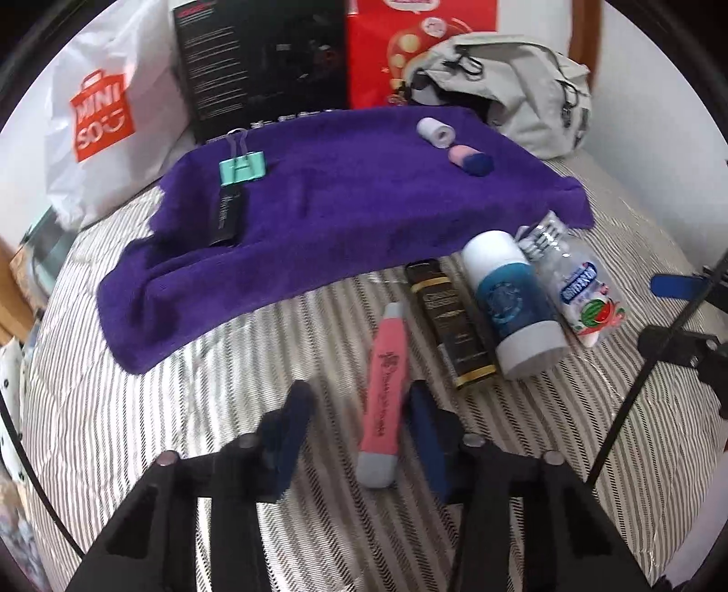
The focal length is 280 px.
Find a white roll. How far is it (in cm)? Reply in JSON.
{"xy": [434, 132], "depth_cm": 24.3}
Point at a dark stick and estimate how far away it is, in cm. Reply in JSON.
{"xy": [224, 214], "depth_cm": 18.2}
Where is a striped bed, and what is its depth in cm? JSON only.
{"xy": [181, 410], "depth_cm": 12.0}
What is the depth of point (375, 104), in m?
0.30
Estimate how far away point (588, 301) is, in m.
0.12
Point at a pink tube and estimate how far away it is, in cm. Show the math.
Pixel: (384, 401)
Opposite edges: (366, 393), (403, 398)
Span in pixels = √((403 − 366)² + (398 − 393)²) = 37 px
Real span ≈ 1.6 cm
Distance from the camera = focal length × real span / span in pixels = 280 × 1.6 / 37 = 12.1 cm
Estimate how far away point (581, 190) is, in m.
0.17
